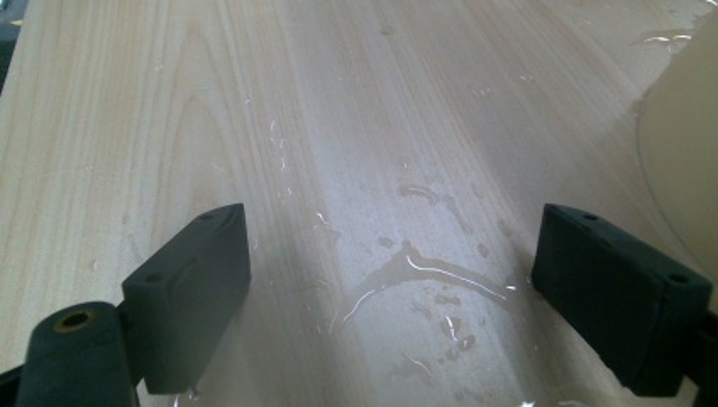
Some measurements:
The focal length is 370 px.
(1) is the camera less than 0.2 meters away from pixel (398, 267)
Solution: yes
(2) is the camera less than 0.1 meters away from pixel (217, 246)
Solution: yes
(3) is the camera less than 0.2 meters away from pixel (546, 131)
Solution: yes
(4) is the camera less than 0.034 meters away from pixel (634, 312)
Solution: no
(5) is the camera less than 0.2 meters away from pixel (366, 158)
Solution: yes
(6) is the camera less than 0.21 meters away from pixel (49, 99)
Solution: yes
